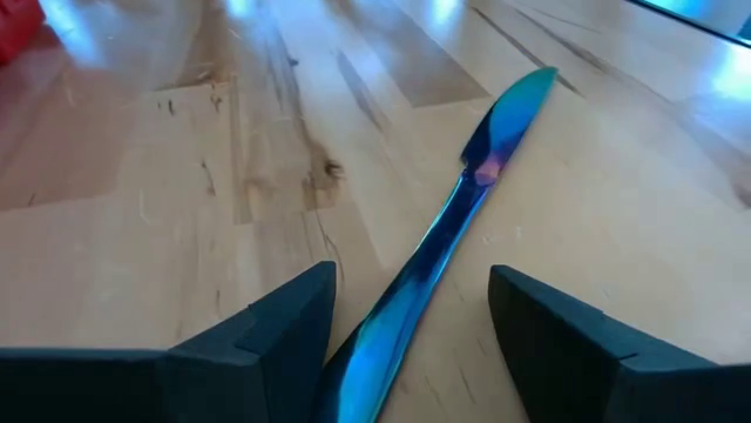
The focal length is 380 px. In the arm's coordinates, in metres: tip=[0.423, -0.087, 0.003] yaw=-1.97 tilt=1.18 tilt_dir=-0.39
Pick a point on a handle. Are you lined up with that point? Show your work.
Handle: at (387, 329)
Spot straight below the gripper: (413, 290)
Error right in the image ≈ -0.008 m
Error up in the image ≈ -0.012 m
Image right, in the arm's axes = (cos(yaw), sin(yaw)) = (cos(-1.97), sin(-1.97)) = (-0.389, -0.921)
Image up, in the arm's axes = (-sin(yaw), cos(yaw)) = (0.921, -0.389)
Move = error right × image right + error up × image up = -0.008 × (-0.389, -0.921) + (-0.012) × (0.921, -0.389) = (-0.008, 0.012) m
Goal = tip + move = (0.423, -0.087) + (-0.008, 0.012) = (0.415, -0.075) m
Distance to move = √((-0.008)² + 0.012²) = 0.014 m
Lined up (within 0.02 m)? 0.014 < 0.02, so yes
